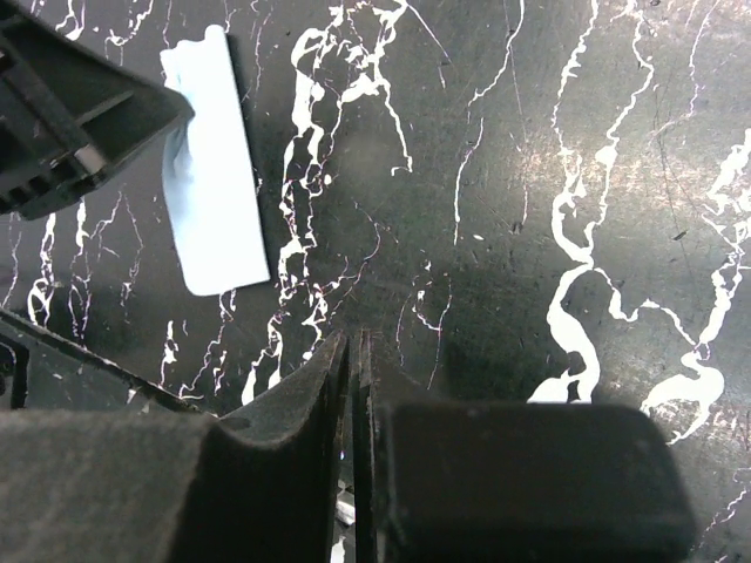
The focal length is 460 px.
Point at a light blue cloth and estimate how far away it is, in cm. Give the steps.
Location: (207, 170)
Endpoints: (181, 41), (229, 289)
Size in pixels = √((229 - 181)² + (289 - 41)²) = 253 px
Actual size ≈ 14.3 cm
Distance = focal length · actual size / size in pixels = 460 · 14.3 / 253 = 26.0 cm
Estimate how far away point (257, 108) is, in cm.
24.1
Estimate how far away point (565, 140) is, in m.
0.181
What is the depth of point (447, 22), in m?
0.197
